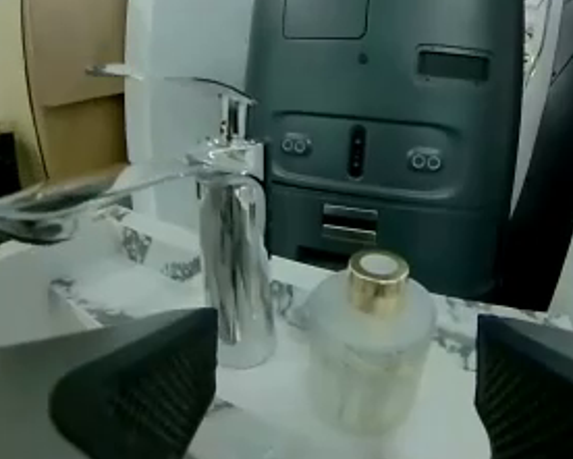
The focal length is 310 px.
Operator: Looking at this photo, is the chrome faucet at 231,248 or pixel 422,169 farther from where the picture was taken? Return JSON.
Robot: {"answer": "pixel 422,169"}
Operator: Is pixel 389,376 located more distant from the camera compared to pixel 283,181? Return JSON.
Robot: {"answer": false}
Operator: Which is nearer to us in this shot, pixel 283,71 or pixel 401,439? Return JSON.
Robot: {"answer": "pixel 401,439"}
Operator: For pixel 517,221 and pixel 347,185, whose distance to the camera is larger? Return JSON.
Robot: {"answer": "pixel 517,221"}
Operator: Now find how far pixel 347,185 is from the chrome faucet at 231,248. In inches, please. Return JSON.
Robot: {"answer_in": 15.1}
